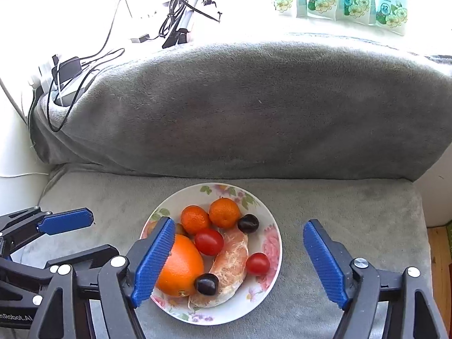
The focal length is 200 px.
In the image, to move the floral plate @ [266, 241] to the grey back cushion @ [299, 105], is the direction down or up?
up

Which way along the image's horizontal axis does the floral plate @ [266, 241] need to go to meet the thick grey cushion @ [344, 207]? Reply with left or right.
right

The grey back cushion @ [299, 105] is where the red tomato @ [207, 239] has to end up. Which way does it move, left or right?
right

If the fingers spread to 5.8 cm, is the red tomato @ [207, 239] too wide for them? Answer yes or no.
no

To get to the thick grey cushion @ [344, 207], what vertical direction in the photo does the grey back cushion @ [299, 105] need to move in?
down

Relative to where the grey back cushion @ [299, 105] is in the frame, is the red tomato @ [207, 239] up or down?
down

